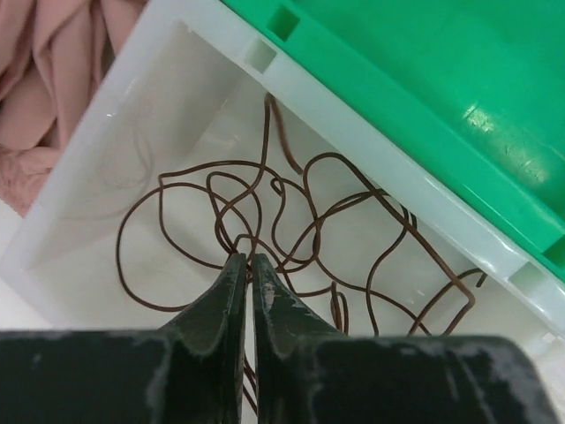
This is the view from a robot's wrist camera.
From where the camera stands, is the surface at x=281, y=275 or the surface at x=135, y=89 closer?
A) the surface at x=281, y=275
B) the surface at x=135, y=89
B) the surface at x=135, y=89
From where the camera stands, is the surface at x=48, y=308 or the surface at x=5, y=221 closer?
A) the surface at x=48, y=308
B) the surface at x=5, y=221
A) the surface at x=48, y=308
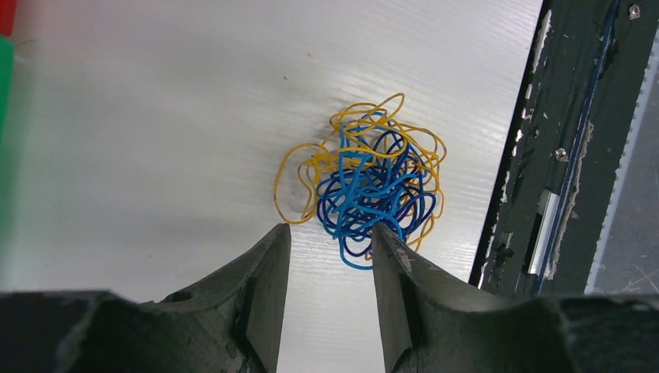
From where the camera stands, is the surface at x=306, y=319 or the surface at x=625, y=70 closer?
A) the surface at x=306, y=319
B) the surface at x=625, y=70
A) the surface at x=306, y=319
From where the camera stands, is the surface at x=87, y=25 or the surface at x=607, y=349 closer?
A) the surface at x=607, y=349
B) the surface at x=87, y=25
A) the surface at x=607, y=349
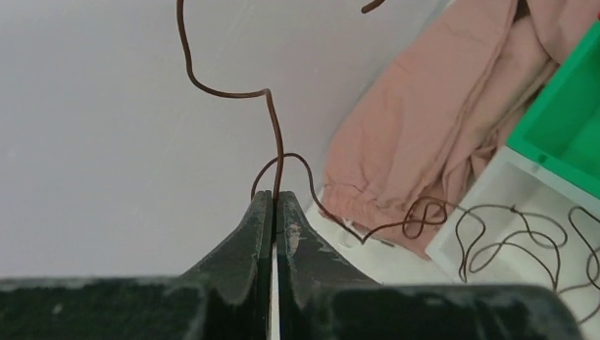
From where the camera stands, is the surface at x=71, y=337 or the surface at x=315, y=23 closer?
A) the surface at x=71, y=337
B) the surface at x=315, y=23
A) the surface at x=71, y=337
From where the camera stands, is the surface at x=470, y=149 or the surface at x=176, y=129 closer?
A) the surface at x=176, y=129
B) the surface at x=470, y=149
B) the surface at x=470, y=149
